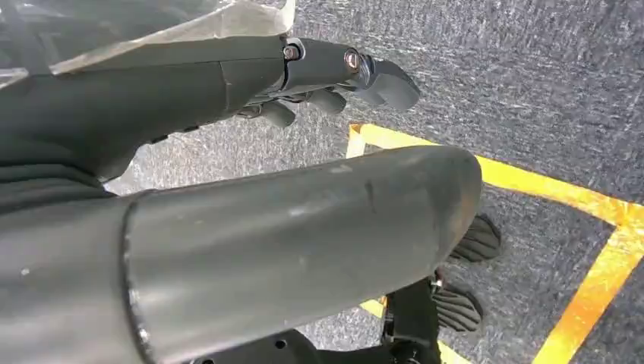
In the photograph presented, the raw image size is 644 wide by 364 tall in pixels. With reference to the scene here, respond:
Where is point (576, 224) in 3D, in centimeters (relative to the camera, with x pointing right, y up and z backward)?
(40.7, -6.6, -52.6)

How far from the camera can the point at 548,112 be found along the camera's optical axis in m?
0.510

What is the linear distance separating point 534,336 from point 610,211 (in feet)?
0.928

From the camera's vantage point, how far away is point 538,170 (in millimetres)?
541

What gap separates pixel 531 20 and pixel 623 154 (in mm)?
241

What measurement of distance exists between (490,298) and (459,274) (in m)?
0.071

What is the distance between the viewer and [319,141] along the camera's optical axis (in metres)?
0.830

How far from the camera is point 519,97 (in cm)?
53.0

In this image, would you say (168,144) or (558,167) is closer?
(558,167)

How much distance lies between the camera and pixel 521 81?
0.522m

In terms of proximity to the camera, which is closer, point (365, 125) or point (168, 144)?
point (365, 125)

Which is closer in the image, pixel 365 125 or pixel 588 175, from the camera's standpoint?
pixel 588 175

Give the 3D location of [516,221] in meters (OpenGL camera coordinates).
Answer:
(0.340, -0.067, -0.583)

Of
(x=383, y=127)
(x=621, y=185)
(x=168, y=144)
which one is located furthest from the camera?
(x=168, y=144)

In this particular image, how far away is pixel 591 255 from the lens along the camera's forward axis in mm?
526

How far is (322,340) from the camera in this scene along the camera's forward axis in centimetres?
105.8

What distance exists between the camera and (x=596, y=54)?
0.457 metres

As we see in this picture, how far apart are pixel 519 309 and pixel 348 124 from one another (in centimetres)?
51.7

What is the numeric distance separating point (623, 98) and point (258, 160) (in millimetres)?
843

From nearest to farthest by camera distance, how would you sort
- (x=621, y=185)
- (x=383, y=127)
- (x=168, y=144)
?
(x=621, y=185) → (x=383, y=127) → (x=168, y=144)

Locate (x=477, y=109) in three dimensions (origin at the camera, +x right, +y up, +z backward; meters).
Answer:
(0.265, 0.132, -0.574)

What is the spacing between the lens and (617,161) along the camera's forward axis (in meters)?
0.475

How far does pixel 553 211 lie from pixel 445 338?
1.275ft
